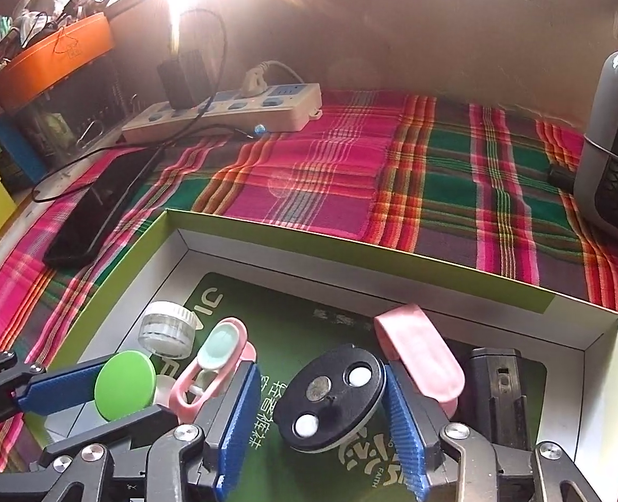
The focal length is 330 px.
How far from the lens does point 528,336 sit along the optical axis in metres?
0.121

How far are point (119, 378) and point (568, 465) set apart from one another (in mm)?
156

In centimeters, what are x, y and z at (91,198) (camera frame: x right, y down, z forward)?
(-21.7, -5.9, 27.3)

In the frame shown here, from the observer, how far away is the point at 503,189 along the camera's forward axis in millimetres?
205

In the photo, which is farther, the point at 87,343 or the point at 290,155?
the point at 290,155

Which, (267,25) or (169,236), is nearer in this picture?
(169,236)

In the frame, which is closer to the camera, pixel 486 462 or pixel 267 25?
pixel 486 462

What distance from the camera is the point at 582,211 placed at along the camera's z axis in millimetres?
170

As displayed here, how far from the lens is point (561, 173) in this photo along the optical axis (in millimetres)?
200

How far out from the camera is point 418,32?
0.914 ft

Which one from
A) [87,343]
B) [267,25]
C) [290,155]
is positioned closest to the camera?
[87,343]

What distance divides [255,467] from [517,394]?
4.17 inches

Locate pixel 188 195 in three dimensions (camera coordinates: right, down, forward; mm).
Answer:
(-96, -46, 247)

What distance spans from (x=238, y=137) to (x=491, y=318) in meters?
0.271

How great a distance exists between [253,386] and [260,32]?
1.312 feet

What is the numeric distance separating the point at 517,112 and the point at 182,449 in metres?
0.397

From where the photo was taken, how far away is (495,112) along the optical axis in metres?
0.288

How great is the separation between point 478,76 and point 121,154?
0.433 m

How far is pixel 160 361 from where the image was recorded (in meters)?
0.147

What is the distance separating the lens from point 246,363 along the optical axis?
110 mm

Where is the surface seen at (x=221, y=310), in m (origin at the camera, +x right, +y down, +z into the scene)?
(-0.046, 0.031, 0.165)

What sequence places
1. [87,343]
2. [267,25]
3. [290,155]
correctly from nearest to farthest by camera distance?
1. [87,343]
2. [290,155]
3. [267,25]

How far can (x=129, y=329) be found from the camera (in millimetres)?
165
